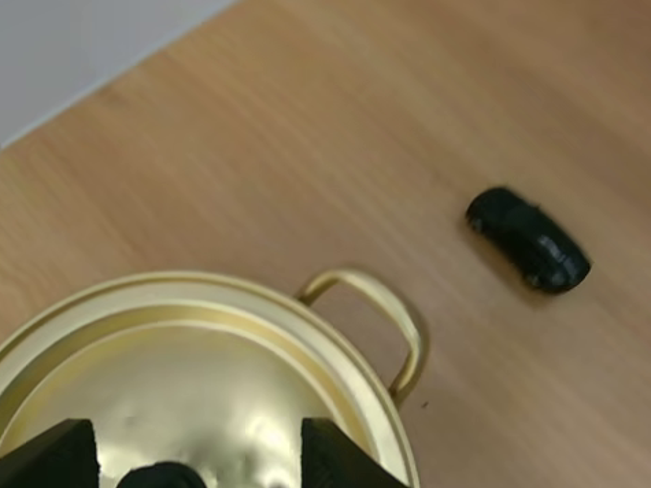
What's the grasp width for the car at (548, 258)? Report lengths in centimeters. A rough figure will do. My estimate is 3 centimeters.
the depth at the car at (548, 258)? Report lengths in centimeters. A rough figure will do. The car at (548, 258) sits about 27 centimeters away.
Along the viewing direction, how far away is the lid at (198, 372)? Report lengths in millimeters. About 199 millimeters from the camera.
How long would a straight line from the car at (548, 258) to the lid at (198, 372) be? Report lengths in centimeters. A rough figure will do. Looks like 19 centimeters.
